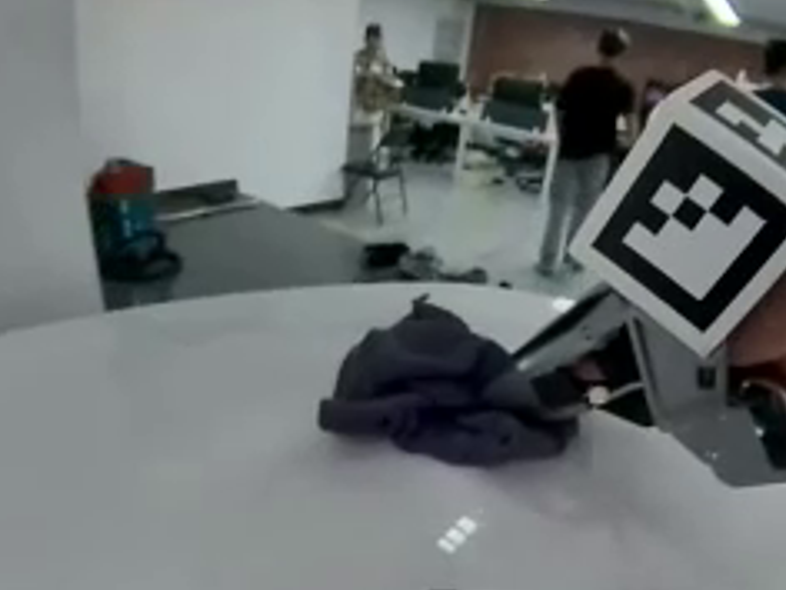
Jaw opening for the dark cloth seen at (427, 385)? Best guess: 7 centimeters.
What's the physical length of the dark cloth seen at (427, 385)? It measures roughly 12 centimeters.
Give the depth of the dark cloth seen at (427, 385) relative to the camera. Roughly 27 centimeters.
